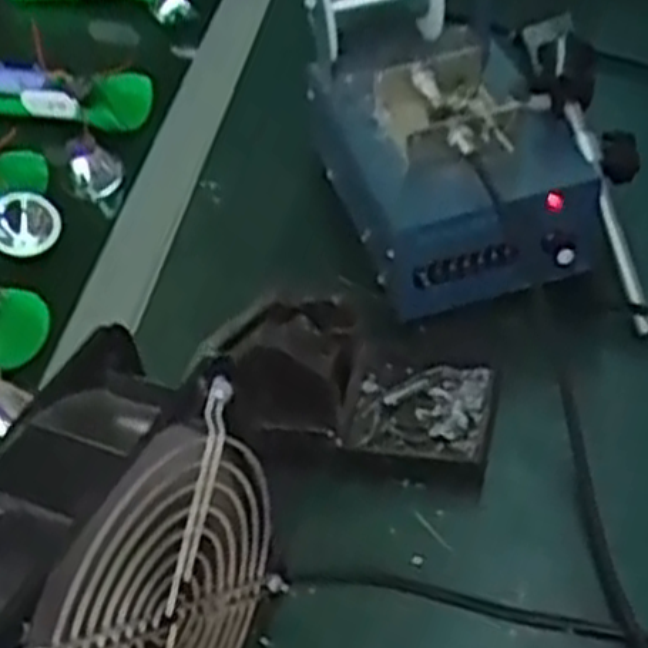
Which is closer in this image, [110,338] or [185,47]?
[110,338]

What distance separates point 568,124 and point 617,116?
0.111 ft

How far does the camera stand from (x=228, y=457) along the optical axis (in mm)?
399

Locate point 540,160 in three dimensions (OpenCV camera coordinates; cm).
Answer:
(9.3, -7.0, 48.4)

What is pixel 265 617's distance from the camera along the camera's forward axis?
0.47m

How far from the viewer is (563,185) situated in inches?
19.94

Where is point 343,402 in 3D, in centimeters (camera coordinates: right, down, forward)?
(0.9, 3.5, 49.9)

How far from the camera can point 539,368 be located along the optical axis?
55.8 centimetres

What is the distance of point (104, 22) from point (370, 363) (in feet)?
1.03

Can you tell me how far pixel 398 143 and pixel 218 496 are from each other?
18.4 centimetres

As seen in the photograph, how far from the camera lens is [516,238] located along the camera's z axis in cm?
51.2

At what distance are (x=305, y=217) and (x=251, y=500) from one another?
0.670 ft

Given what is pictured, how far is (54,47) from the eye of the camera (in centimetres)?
73.6

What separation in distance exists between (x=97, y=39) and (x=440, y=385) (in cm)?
34.6

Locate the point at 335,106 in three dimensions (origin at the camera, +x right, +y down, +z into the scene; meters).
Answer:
(0.005, -0.102, 0.528)

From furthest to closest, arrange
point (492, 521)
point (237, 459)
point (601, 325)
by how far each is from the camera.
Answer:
point (601, 325), point (492, 521), point (237, 459)

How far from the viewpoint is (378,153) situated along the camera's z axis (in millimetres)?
508

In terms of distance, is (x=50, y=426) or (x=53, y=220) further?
(x=53, y=220)

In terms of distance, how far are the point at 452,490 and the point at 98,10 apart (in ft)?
1.30

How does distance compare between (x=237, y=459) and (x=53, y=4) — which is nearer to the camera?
(x=237, y=459)

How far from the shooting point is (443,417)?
1.683 feet

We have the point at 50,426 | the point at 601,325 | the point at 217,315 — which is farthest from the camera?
the point at 217,315

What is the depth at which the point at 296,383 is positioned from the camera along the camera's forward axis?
486 mm
